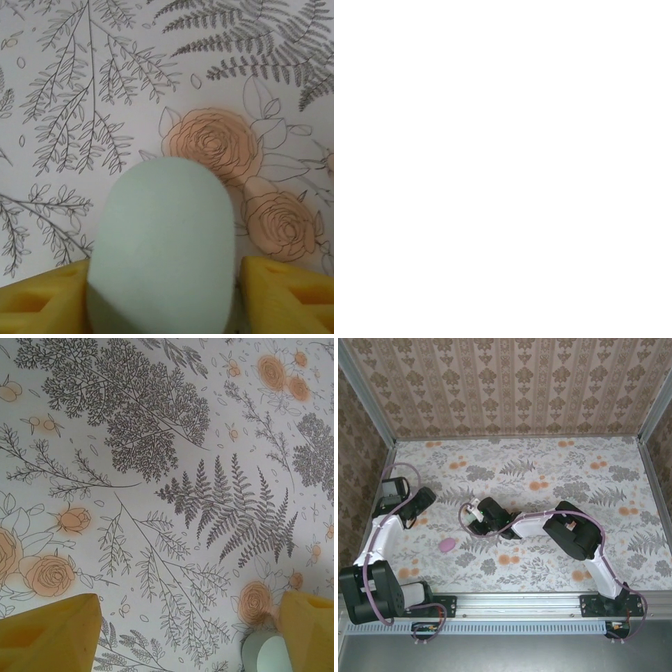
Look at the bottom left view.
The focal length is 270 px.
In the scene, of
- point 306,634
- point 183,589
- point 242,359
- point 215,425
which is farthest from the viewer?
point 242,359

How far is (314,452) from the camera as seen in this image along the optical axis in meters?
0.299

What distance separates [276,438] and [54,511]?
0.732 ft

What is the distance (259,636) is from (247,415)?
207 millimetres

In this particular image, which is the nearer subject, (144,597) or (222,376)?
(144,597)

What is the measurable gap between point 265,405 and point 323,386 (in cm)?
10.7

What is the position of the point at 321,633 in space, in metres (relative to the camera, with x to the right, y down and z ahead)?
(0.038, 0.032, 0.063)

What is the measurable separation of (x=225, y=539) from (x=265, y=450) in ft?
0.338

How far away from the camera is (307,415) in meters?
0.300

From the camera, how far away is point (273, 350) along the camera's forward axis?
0.945 ft

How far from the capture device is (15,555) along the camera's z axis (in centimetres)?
17.7

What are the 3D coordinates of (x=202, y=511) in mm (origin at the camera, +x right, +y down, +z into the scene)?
(31, 5, 233)

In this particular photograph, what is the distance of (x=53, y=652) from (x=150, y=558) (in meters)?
0.145

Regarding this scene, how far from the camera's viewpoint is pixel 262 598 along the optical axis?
25.0 cm

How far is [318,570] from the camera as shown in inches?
11.14

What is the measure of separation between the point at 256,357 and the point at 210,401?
0.086m

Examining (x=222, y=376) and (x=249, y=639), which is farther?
(x=222, y=376)

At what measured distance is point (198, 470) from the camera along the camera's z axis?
236mm

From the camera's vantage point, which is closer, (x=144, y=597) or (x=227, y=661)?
(x=144, y=597)

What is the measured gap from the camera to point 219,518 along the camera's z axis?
239 mm

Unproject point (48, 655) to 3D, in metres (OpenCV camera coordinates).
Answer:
(-0.028, 0.035, 0.065)

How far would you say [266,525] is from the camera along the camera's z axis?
26.0 centimetres

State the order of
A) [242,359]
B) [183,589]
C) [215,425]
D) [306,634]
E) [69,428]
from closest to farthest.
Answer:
1. [306,634]
2. [69,428]
3. [183,589]
4. [215,425]
5. [242,359]
